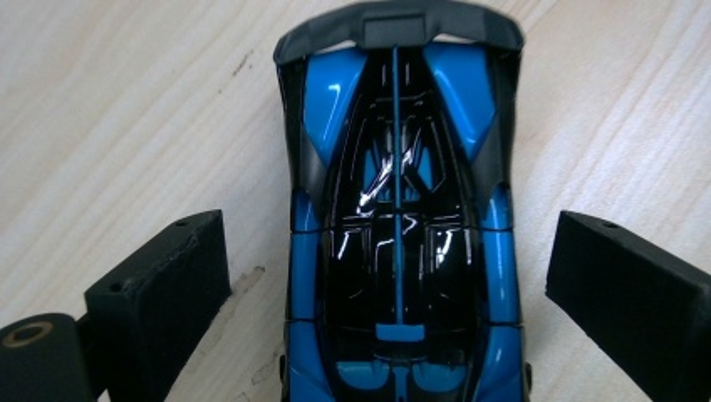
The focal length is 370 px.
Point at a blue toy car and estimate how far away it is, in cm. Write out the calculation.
Position in the image: (403, 332)
Edge pixels: (292, 204), (508, 200)
Span in the image = √((508 − 292)² + (204 − 200)²) = 216 px
Actual span ≈ 5.6 cm
Distance from the camera = focal length × actual span / span in the image = 370 × 5.6 / 216 = 9.6 cm
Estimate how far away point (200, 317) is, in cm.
8.0
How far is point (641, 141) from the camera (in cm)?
11.8
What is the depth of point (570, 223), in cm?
8.6
